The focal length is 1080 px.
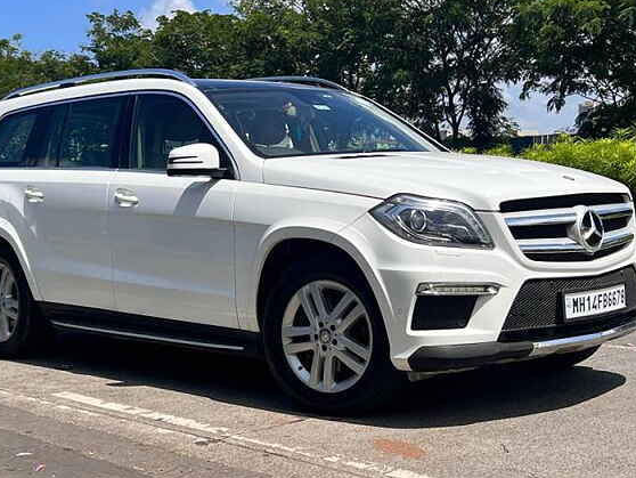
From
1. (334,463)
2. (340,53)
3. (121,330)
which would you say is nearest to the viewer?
(334,463)

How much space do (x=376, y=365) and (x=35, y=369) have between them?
3058mm

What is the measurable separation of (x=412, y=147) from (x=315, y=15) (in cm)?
4206

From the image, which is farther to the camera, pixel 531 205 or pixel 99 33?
pixel 99 33

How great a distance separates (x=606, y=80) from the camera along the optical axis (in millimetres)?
35563

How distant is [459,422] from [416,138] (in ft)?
7.45

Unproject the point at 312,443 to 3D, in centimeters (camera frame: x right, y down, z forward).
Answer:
(-2, 96, 507)

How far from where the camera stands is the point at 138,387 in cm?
661

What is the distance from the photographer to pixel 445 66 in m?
46.7

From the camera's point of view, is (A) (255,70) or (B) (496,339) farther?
(A) (255,70)

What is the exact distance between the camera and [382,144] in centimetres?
658

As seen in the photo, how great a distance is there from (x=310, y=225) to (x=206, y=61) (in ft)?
145

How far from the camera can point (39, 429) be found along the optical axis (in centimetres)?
554

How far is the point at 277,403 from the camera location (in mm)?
5998

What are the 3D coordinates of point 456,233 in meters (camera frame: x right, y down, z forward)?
(0.65, -0.03, 5.11)

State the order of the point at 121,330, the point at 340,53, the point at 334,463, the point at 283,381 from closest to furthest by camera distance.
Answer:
the point at 334,463 → the point at 283,381 → the point at 121,330 → the point at 340,53

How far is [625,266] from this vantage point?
18.7 ft

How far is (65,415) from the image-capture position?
5.84 meters

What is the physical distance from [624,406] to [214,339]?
7.34 ft

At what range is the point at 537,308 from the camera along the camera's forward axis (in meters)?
5.19

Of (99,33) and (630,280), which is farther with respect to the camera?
(99,33)

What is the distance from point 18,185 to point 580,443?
4.35m

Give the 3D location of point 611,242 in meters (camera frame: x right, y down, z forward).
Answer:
(1.52, 0.02, 5.62)
